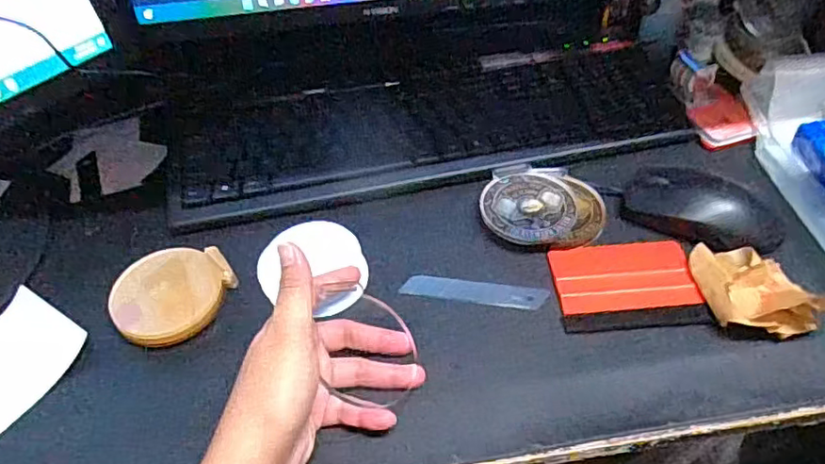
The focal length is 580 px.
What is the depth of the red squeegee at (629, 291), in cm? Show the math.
Opposite edges: (555, 291), (694, 281)
Real size ~ 9.9 cm
Size in the image = sqrt((694 - 555)**2 + (291 - 281)**2) = 139 px
Depth = focal length * real size / size in the image = 580 * 9.9 / 139 = 41.3 cm
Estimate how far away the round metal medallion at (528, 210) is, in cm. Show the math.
Opposite edges: (478, 204), (577, 204)
Real size ~ 7.8 cm
Size in the image = 577 - 478 = 99 px
Depth = focal length * real size / size in the image = 580 * 7.8 / 99 = 45.7 cm
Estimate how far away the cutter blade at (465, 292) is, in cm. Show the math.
Opposite edges: (404, 283), (545, 301)
Real size ~ 10.2 cm
Size in the image = sqrt((545 - 404)**2 + (301 - 283)**2) = 142 px
Depth = focal length * real size / size in the image = 580 * 10.2 / 142 = 41.7 cm
